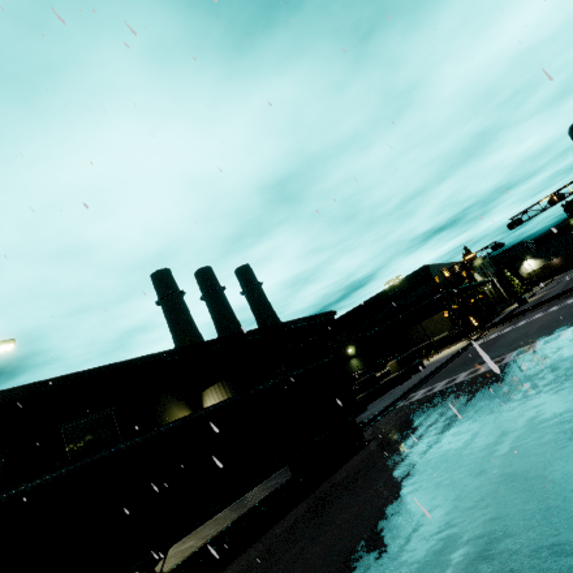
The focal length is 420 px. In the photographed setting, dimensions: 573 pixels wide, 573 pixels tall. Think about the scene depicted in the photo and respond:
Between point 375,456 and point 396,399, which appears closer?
point 375,456

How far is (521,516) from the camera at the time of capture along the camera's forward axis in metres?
7.04

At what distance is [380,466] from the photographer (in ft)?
46.5

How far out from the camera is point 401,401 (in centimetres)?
2722

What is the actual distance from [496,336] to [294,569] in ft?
116

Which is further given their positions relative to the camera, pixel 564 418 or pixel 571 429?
pixel 564 418

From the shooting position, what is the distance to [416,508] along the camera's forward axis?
9374mm

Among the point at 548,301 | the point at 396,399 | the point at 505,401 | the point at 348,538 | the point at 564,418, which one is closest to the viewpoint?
the point at 348,538

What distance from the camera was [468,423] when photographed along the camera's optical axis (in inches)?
557

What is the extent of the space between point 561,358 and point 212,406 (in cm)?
1325

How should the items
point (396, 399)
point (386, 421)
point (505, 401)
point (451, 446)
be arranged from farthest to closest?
point (396, 399), point (386, 421), point (505, 401), point (451, 446)

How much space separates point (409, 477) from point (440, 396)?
1134cm

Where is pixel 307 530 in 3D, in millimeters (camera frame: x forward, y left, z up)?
(11387, -499, -6304)

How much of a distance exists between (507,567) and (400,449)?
944cm

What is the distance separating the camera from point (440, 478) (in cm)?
1043

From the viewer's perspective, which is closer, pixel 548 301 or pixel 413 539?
pixel 413 539

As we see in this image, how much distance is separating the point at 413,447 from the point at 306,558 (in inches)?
249

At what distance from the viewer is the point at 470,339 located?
1833 inches

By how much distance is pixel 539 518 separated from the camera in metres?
6.73

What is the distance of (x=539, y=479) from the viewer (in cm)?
796

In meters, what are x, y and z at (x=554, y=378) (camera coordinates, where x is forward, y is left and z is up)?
(14.55, -8.65, -2.91)

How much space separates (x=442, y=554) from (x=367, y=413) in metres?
21.1

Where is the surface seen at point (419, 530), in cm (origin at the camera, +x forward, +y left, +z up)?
(825, -242, -447)
